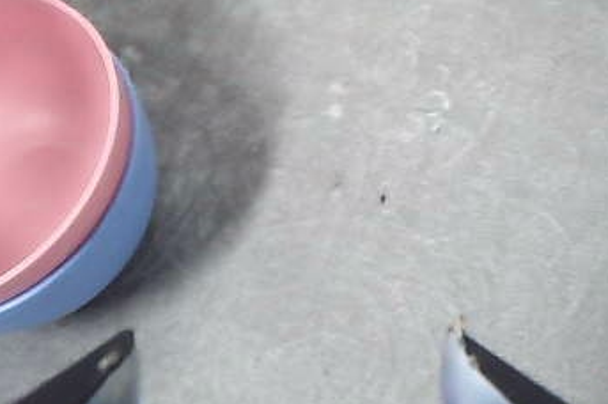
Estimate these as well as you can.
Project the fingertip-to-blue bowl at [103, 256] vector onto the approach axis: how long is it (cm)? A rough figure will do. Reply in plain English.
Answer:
About 18 centimetres, forward only.
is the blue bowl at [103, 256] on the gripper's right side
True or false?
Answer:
false
